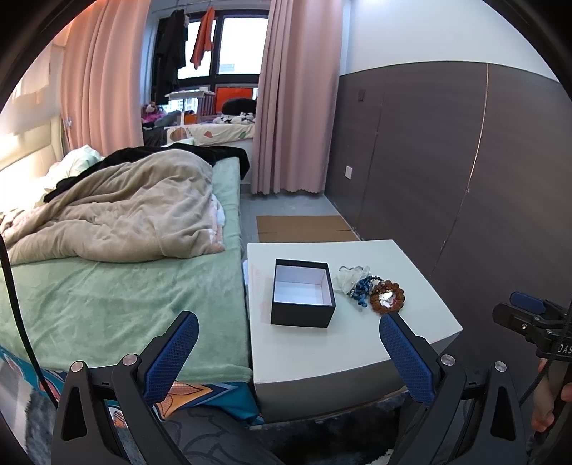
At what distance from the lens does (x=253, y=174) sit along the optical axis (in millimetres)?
1777

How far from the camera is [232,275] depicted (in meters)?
0.48

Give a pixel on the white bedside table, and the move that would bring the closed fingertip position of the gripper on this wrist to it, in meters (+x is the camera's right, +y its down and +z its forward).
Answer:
(304,351), offset (0.027, 0.133, 0.203)

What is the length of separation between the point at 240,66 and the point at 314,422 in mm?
3235

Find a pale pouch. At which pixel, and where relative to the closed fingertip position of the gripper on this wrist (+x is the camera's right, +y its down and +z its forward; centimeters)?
(345, 279), offset (12.5, 3.2, 33.4)

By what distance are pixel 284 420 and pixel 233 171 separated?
45.87 inches

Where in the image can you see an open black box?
[302,299]

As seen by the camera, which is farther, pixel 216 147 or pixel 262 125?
pixel 262 125

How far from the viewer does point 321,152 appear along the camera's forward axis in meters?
1.76

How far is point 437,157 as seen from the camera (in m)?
0.75

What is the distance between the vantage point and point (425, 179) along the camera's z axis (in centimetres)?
84.2

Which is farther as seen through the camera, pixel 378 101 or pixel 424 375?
pixel 378 101

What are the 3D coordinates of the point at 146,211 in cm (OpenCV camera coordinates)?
(-40.8, -10.6, 53.7)

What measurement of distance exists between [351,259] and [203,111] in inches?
98.38

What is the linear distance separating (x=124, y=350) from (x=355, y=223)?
1.55 meters

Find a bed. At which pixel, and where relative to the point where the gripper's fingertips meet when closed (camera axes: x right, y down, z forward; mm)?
(118,286), offset (-385, 51, 254)

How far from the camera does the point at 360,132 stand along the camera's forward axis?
53.45 inches

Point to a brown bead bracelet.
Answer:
(387, 299)

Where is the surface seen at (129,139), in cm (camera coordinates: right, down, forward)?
(-138.2, -95.1, 137.6)

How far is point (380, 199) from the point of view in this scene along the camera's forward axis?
48.70 inches

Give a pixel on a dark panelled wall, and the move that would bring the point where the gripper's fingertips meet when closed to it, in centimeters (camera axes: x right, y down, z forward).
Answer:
(465, 161), offset (69.4, -37.5, 47.0)

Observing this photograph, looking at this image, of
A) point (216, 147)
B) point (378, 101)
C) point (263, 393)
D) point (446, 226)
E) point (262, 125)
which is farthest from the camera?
point (262, 125)

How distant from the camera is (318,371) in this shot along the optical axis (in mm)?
303
